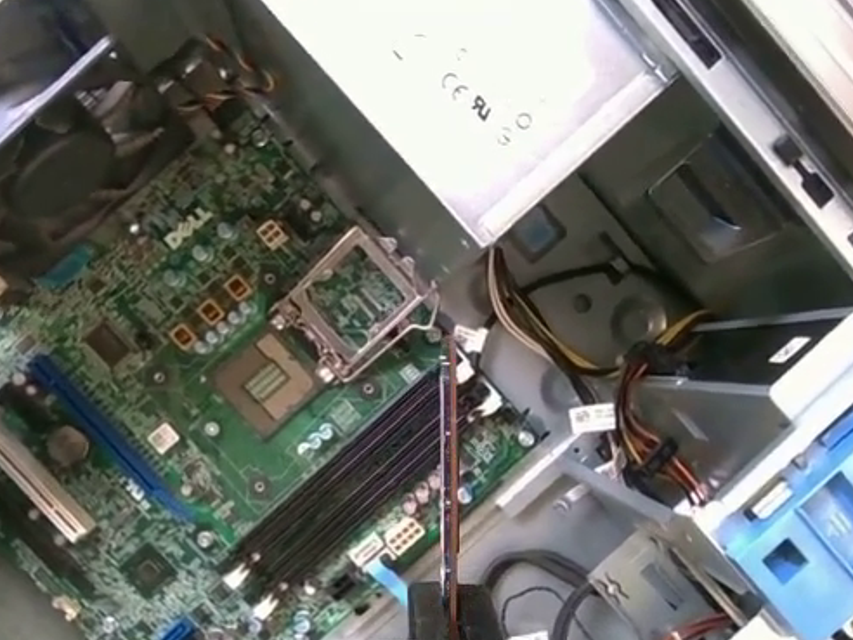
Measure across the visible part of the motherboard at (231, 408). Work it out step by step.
Physical span ~ 24.8 cm
Edges: (34, 579), (403, 261)
Span in the image = sqrt((403 - 34)**2 + (579 - 261)**2) = 487 px
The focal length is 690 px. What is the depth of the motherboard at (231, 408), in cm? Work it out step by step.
Distance = focal length * physical span / span in the image = 690 * 24.8 / 487 = 35.1 cm
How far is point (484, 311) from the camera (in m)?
0.361
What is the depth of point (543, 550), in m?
0.371
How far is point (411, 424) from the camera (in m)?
0.347
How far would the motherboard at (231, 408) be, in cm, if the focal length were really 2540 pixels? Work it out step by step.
Distance = focal length * physical span / span in the image = 2540 * 24.8 / 487 = 129.3 cm
